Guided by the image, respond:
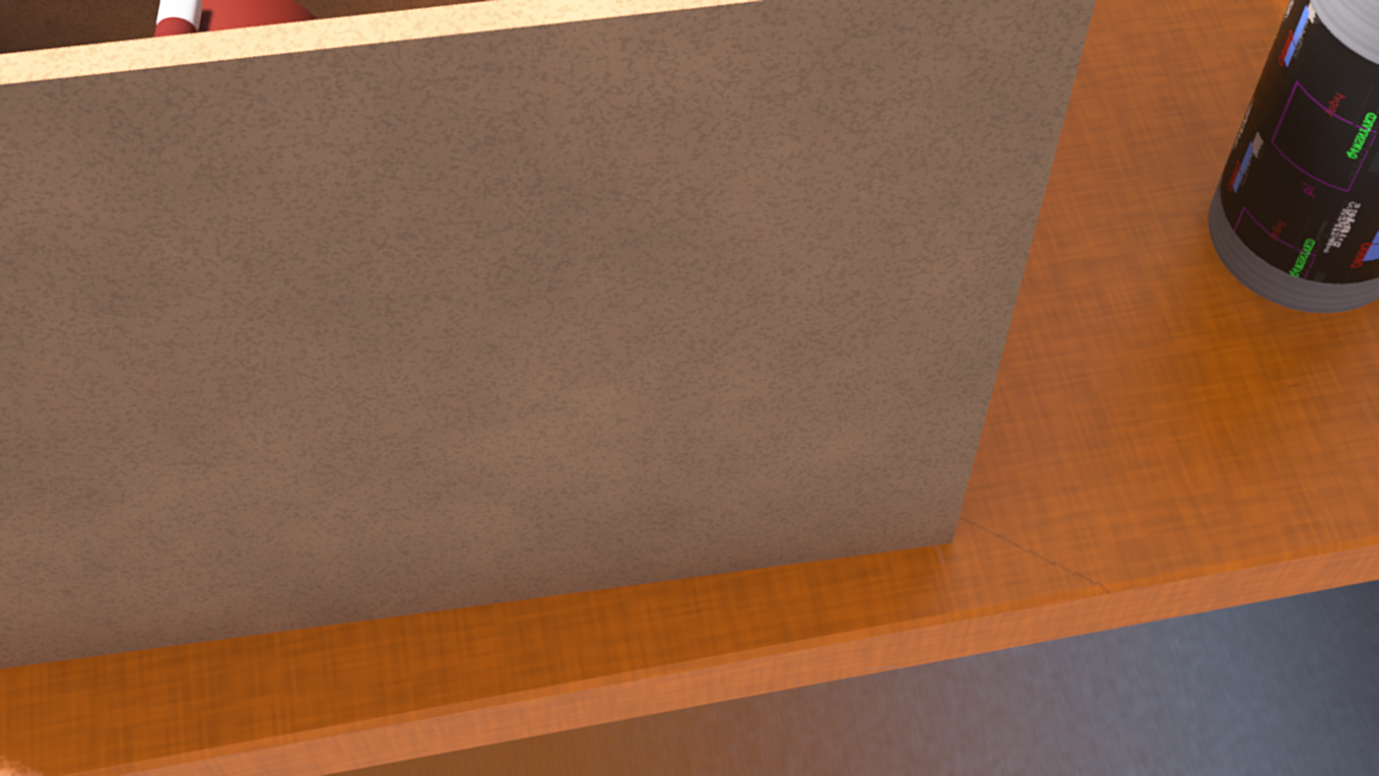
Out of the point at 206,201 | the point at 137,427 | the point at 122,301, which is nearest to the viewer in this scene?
the point at 206,201

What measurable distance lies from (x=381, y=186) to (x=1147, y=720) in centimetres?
92.1

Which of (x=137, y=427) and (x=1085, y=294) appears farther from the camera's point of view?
(x=1085, y=294)

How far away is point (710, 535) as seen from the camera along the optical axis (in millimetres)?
474

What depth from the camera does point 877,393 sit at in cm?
42.4

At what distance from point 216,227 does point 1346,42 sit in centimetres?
27.9

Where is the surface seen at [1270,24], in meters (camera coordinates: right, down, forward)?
(0.186, -0.117, 0.594)

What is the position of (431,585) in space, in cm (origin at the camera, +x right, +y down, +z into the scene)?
(-6.6, 5.1, 47.6)

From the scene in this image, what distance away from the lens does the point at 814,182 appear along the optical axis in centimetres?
35.2

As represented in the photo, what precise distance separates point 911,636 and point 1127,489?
73 mm

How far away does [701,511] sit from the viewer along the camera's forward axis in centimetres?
46.2

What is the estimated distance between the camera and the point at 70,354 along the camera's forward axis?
0.365 meters

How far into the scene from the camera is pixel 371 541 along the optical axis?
45.1cm

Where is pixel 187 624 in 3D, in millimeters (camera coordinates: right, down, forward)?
(-129, 61, 476)

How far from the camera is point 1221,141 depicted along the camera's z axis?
0.570 meters

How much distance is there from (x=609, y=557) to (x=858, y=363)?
0.101m

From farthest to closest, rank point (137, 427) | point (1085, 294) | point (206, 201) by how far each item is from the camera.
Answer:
point (1085, 294)
point (137, 427)
point (206, 201)

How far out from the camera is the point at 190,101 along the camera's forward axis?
308 mm

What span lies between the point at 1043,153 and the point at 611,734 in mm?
846

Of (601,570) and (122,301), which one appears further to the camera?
(601,570)

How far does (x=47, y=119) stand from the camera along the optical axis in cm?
30.7

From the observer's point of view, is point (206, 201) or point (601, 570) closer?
point (206, 201)

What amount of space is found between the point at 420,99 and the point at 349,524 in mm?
154
